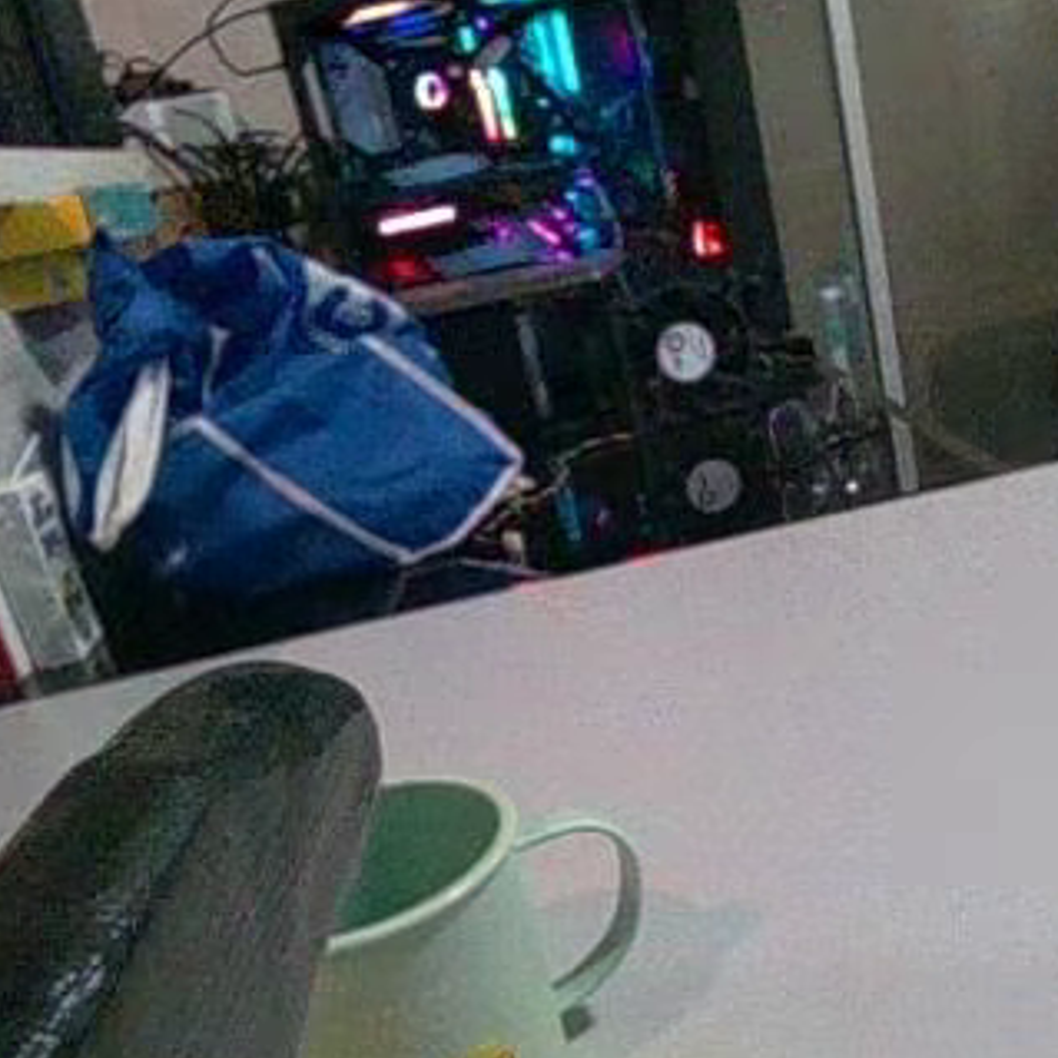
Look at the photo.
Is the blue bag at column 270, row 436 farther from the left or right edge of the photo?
Right

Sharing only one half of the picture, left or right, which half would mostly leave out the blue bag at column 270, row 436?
Right

